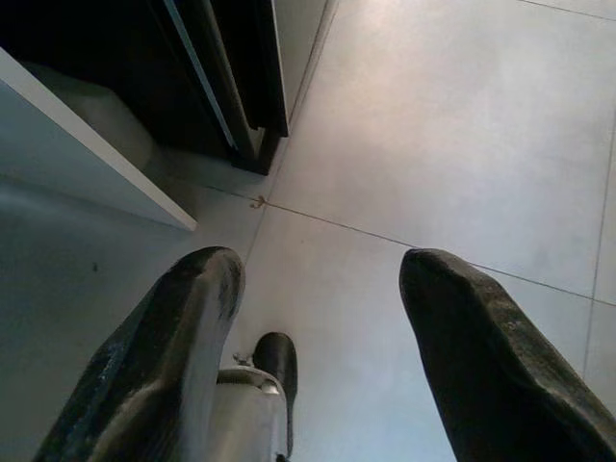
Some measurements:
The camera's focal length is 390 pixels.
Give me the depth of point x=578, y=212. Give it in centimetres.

I'd say 67.5 cm.

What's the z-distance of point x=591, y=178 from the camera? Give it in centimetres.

I'd say 68.6 cm.

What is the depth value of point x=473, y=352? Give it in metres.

About 0.069 m.

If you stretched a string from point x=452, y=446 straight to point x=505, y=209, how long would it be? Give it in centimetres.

Roughly 69.0 cm.

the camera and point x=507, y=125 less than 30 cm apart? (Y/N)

N.

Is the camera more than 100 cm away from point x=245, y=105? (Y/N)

N.

